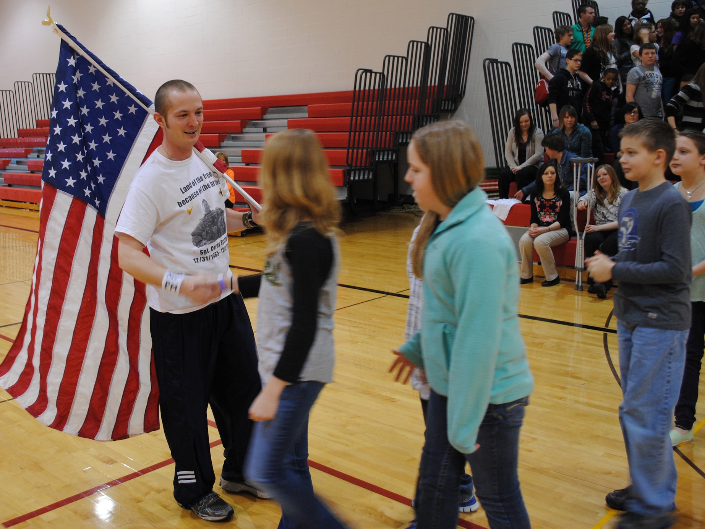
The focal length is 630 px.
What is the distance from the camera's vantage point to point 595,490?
237 cm

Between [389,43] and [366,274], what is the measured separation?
5.68 m

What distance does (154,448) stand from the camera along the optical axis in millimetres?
2836

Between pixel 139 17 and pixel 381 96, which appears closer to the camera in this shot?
pixel 381 96

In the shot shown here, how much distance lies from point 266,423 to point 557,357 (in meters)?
2.69

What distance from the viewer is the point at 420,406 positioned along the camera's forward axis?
10.5ft

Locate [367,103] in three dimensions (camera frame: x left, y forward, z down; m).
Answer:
(-0.21, 9.16, -2.36)

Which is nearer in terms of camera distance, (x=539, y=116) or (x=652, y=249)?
(x=652, y=249)

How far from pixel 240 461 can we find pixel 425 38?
351 inches

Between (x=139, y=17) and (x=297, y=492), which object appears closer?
(x=297, y=492)

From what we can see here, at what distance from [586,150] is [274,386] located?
19.6ft

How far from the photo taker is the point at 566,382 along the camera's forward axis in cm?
345

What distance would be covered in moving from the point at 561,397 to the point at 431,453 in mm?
2010

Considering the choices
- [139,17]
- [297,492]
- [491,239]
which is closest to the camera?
[491,239]

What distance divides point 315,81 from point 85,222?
31.4ft

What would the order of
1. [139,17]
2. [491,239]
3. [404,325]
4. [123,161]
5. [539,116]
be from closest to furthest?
[491,239] → [123,161] → [404,325] → [539,116] → [139,17]

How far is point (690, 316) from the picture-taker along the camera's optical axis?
1.96 meters

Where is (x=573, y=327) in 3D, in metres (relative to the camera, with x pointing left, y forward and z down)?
(-1.58, 4.44, 0.45)

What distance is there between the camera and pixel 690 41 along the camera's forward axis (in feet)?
22.1

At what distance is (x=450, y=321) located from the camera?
4.62 ft

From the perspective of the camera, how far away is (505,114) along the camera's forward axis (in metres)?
8.63

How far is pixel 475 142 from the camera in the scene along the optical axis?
4.63ft

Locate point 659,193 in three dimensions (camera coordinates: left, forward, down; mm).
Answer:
(-956, 1937, -221)
